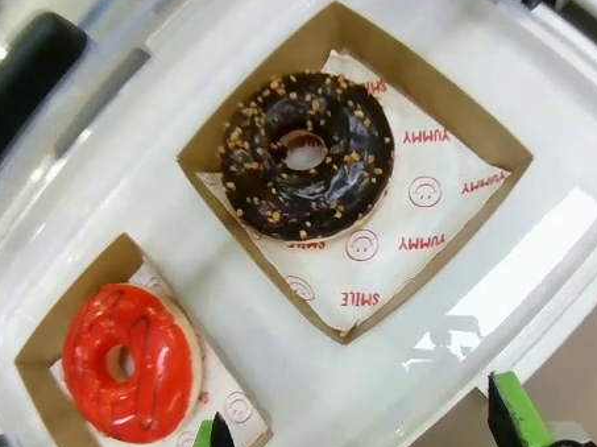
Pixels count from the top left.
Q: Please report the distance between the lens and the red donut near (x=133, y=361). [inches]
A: I'd say 10.0in.
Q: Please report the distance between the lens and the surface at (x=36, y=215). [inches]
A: I'd say 12.2in.
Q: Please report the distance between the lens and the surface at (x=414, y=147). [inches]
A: I'd say 9.8in.
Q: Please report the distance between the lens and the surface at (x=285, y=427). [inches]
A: I'd say 9.5in.
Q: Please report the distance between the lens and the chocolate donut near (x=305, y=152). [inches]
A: I'd say 9.9in.
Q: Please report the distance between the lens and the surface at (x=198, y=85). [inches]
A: I'd say 11.7in.
